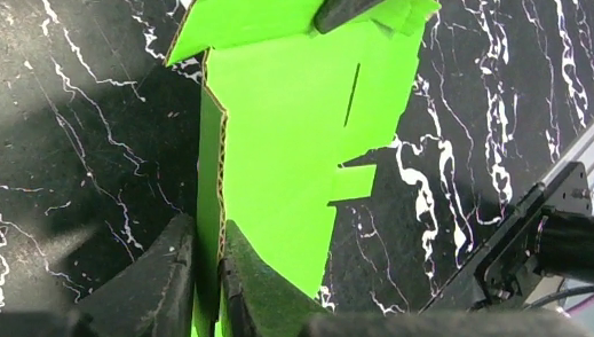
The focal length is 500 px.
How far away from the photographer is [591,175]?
60.5cm

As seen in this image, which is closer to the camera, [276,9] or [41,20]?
[276,9]

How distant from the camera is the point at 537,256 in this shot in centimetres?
51.2

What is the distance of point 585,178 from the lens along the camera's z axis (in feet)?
1.91

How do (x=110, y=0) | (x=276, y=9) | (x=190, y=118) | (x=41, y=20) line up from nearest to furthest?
(x=276, y=9) → (x=41, y=20) → (x=110, y=0) → (x=190, y=118)

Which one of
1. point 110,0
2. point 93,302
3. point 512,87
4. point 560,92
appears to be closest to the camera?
point 93,302

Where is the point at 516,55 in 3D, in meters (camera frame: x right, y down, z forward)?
(0.196, -0.103, 0.486)

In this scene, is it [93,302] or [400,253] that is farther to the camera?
[400,253]

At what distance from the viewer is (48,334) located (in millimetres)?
32

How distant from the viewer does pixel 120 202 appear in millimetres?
245

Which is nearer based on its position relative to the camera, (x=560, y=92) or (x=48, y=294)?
(x=48, y=294)

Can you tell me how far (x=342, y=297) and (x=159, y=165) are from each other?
0.17 metres

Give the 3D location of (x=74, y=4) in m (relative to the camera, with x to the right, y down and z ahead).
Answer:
(-0.106, -0.079, 0.222)

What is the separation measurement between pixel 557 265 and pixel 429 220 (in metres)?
0.16

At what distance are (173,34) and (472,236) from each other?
322 mm

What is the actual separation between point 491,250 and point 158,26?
37.0 centimetres

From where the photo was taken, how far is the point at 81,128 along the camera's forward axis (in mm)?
229

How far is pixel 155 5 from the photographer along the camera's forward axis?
25.0 centimetres

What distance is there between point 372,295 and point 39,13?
0.29 m

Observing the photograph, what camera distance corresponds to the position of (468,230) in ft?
1.49

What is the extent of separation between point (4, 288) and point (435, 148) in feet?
1.07

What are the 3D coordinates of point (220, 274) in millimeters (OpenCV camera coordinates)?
(-18, 24, 111)

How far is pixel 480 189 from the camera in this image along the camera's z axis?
46.3 centimetres
